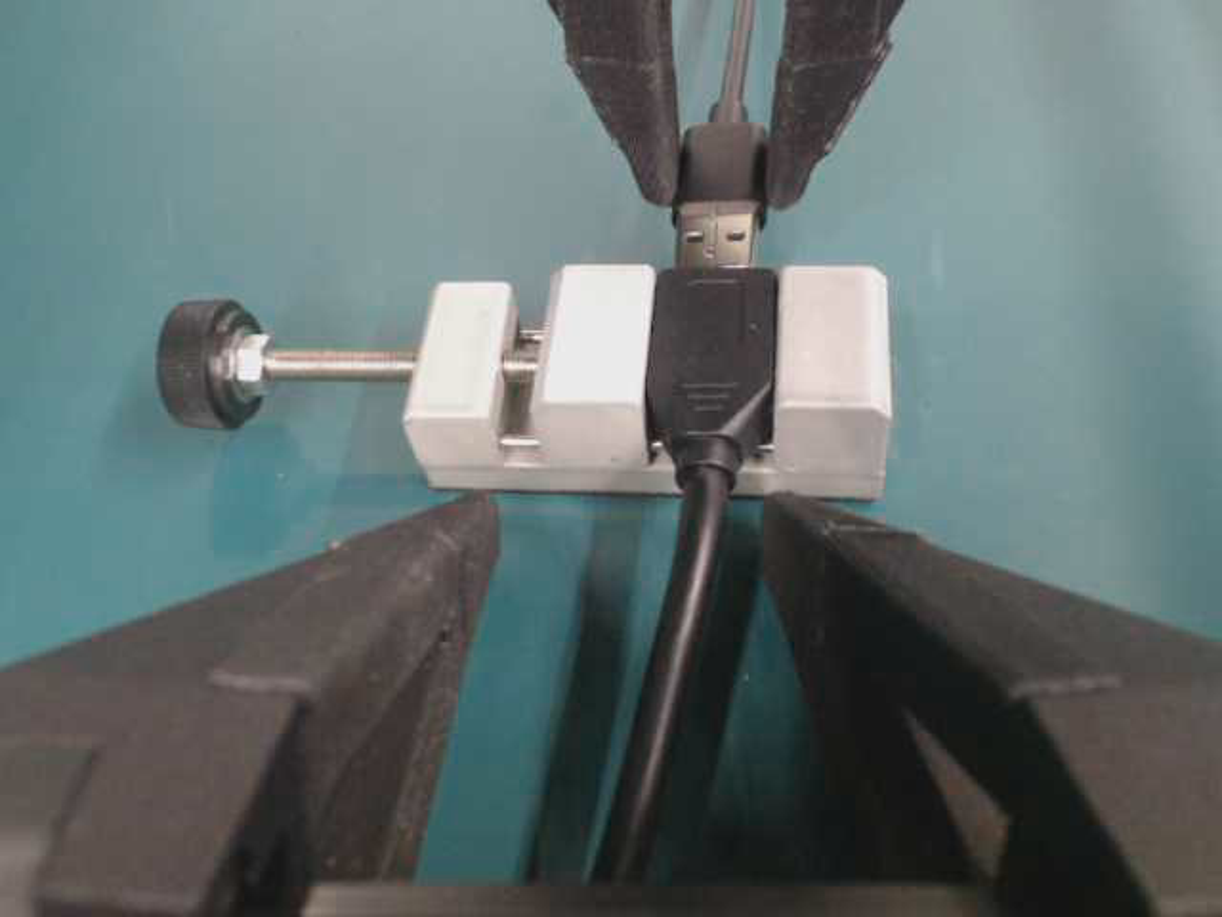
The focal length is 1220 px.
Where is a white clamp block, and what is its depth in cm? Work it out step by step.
Position in the image: (455, 400)
Opposite edges: (451, 467), (470, 282)
Apparent size = √((470 - 451)² + (467 - 282)²) = 186 px
Actual size ≈ 2.7 cm
Distance = focal length · actual size / apparent size = 1220 · 2.7 / 186 = 17.7 cm
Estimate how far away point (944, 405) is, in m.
0.176
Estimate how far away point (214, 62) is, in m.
0.239
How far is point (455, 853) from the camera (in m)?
0.148
